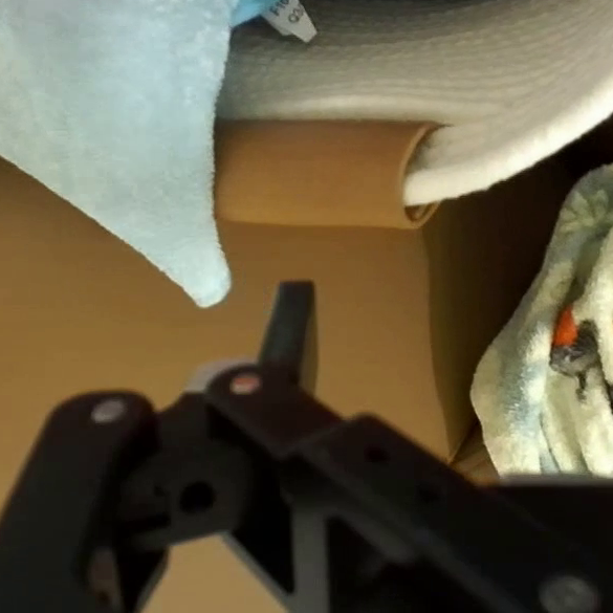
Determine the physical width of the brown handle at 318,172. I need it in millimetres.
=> 34 millimetres
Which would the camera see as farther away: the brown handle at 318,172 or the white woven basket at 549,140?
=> The brown handle
